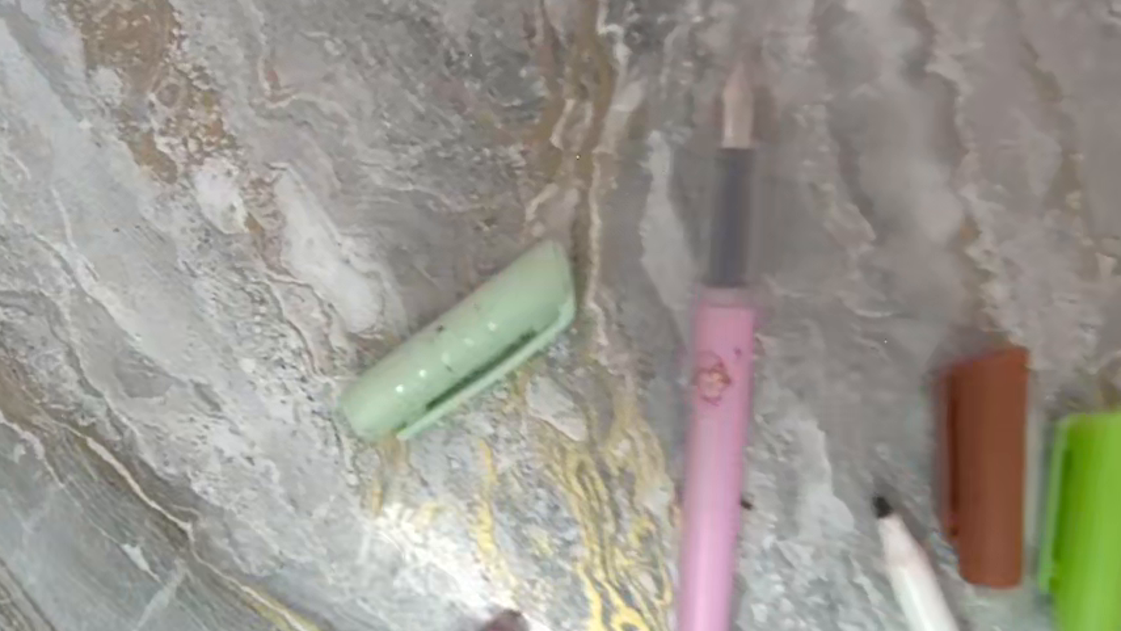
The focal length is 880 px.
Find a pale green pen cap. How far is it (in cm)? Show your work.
Location: (481, 339)
Opposite edges: (356, 433), (571, 273)
Size in pixels = √((571 − 356)² + (433 − 273)²) = 268 px
Actual size ≈ 5.7 cm
Distance = focal length × actual size / size in pixels = 880 × 5.7 / 268 = 18.7 cm
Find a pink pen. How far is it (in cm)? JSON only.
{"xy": [727, 306], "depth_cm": 17.3}
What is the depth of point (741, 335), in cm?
17.3
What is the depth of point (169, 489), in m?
0.221
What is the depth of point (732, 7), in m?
0.178
